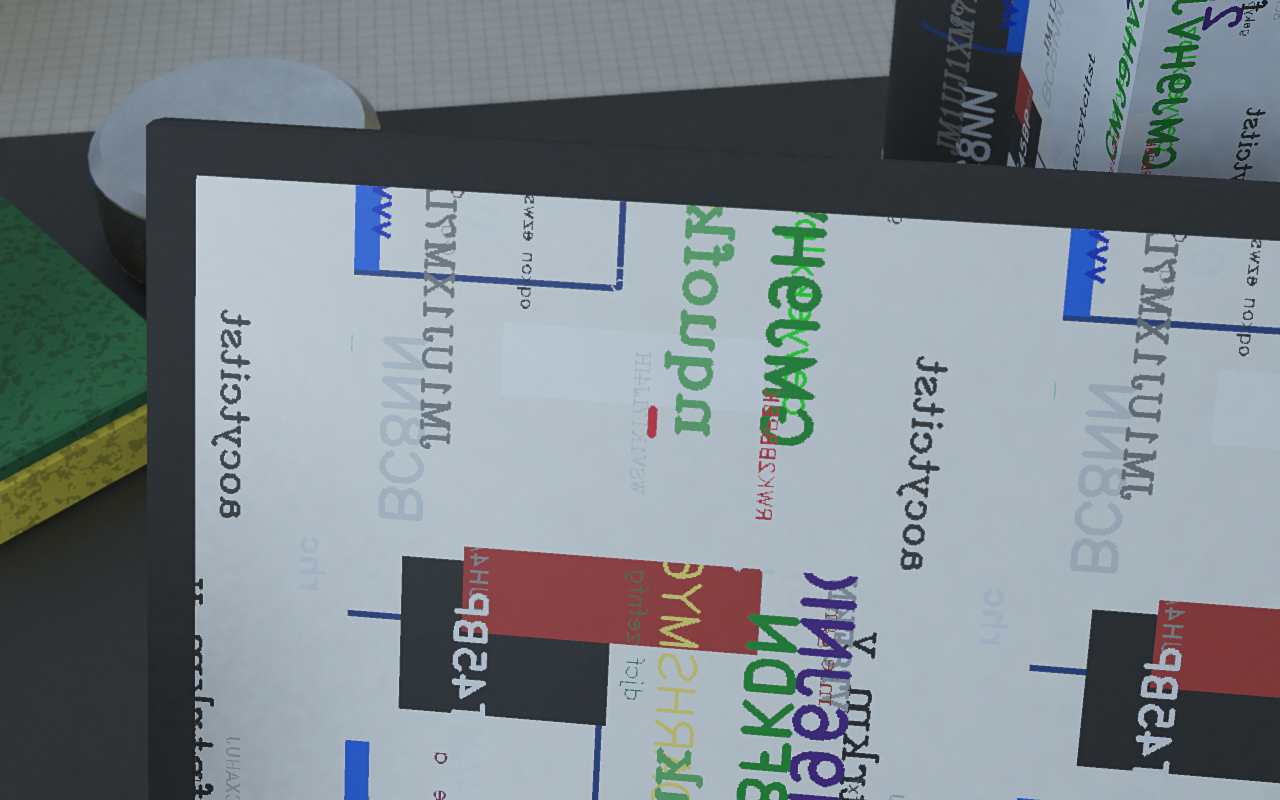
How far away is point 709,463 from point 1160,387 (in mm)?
77

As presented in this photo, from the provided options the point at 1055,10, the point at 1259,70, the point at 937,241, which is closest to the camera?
the point at 937,241

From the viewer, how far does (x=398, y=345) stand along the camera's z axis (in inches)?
13.60

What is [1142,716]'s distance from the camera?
34.5 cm

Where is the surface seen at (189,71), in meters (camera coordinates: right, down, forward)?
(-0.137, -0.100, 0.609)

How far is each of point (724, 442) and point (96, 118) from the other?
5.384ft

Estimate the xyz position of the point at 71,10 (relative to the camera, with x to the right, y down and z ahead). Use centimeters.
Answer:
(-57.4, -39.3, 201.8)

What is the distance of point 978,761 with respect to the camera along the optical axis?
35.0cm

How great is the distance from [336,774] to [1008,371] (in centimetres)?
14.1

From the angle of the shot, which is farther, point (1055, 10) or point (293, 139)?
point (1055, 10)

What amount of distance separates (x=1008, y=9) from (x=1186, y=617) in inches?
7.84

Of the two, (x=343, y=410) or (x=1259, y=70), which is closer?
(x=343, y=410)

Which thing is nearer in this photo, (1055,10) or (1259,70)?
(1259,70)

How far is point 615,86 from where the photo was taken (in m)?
1.906

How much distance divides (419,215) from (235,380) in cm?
4.4

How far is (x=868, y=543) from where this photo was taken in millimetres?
344

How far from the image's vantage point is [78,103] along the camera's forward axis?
1.893 m

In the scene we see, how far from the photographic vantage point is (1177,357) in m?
0.332

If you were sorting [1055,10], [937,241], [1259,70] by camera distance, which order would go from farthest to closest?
1. [1055,10]
2. [1259,70]
3. [937,241]

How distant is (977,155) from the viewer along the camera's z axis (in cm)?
52.0

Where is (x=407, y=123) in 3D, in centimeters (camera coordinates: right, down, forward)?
(-7.5, -9.0, 64.9)

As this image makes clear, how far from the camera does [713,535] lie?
1.138ft

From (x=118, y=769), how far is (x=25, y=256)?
0.167m
